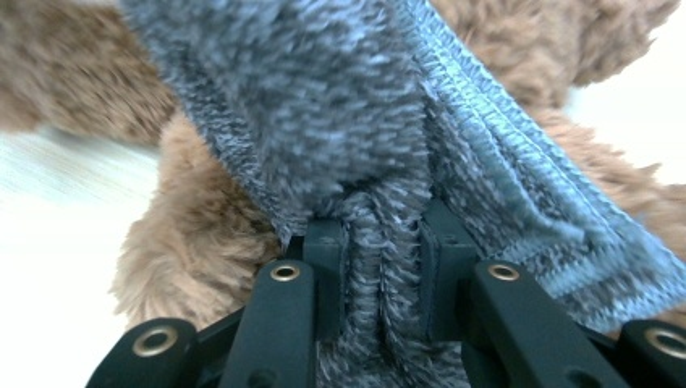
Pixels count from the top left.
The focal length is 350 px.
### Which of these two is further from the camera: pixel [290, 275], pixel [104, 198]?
pixel [104, 198]

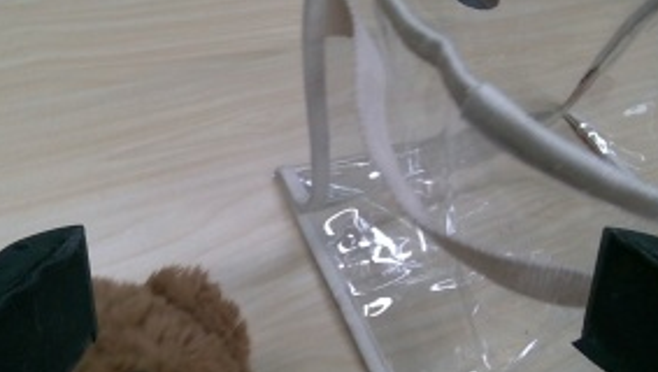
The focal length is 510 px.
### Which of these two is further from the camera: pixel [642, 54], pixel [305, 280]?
pixel [642, 54]

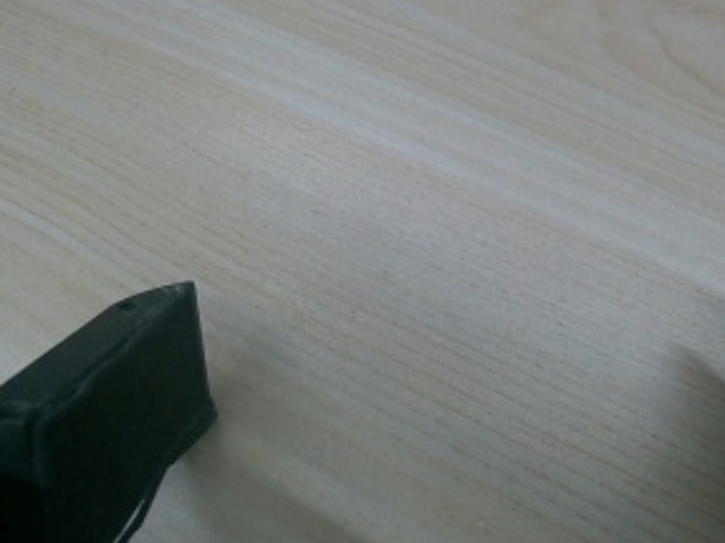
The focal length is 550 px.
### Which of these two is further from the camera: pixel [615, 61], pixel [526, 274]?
pixel [615, 61]

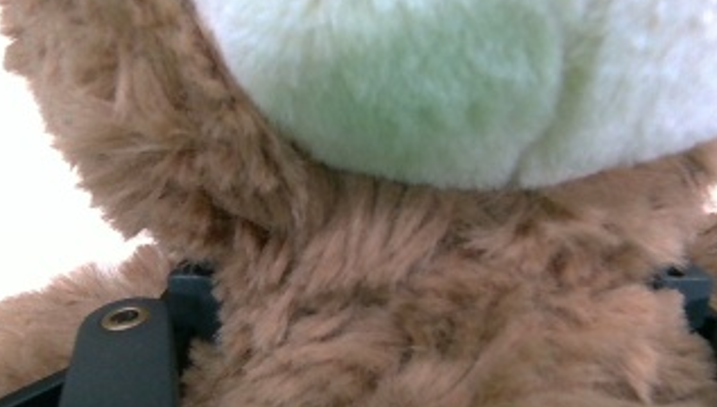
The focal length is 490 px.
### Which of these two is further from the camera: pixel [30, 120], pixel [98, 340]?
pixel [30, 120]

